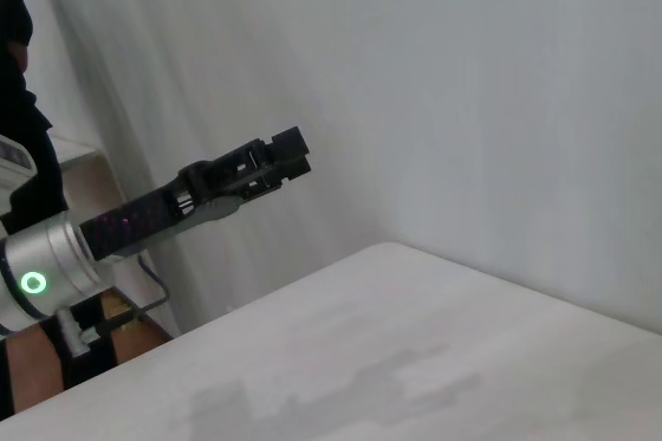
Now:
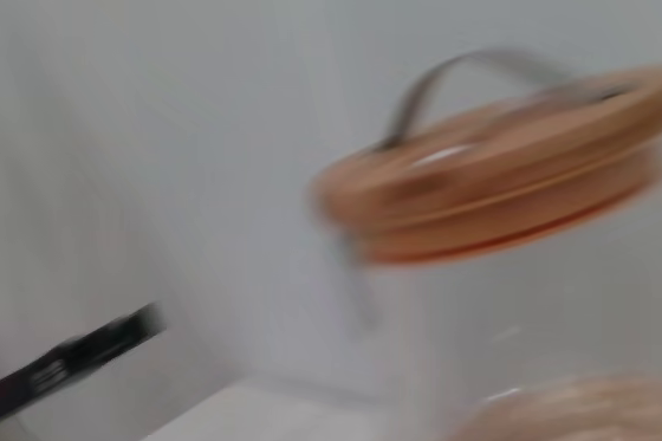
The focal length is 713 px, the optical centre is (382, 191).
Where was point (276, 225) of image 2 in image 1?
[450, 73]
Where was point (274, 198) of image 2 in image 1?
[455, 40]
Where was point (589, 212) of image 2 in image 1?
out of view
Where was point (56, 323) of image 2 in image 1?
[188, 159]
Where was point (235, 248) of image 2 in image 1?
[395, 98]
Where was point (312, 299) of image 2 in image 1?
[482, 165]
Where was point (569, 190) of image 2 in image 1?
out of view
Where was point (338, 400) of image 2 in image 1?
[494, 279]
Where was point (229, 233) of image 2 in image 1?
[391, 79]
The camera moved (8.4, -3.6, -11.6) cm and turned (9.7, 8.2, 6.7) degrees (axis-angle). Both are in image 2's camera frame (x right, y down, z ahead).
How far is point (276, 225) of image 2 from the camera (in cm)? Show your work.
Same point in image 1: (450, 73)
Lens distortion: small
Corrected for the turn = (450, 73) rotated by (-9.7, -8.2, -6.7) degrees = (340, 194)
Disparity in x = 340 − 276 = 64 px
Pixels from centre = 340 − 382 = -42 px
Depth = (focal length × move right − pixels from centre × move ahead) ÷ disparity = (713 × 8.4 − (-42) × (-11.6)) ÷ 64 = (5989.2 − 487.2) ÷ 64 = 5502 ÷ 64 = 86.0 cm
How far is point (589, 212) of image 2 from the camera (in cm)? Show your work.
Same point in image 1: out of view, so can't triangulate
Depth by eye ≈ 25.6 cm
